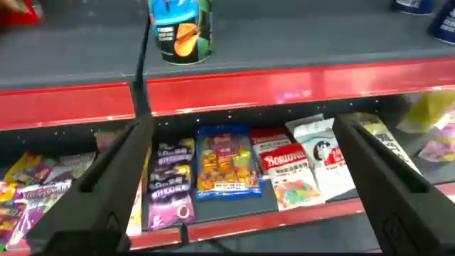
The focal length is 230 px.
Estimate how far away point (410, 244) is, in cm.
7.5
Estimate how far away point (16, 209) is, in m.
0.55
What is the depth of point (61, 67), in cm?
25.2
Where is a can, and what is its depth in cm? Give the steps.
Pixel: (180, 17)
Opposite edges: (153, 32), (211, 32)
Apparent size = 211 - 153 = 58 px
Physical size ~ 6.2 cm
Depth = focal length * physical size / apparent size = 230 * 6.2 / 58 = 24.6 cm
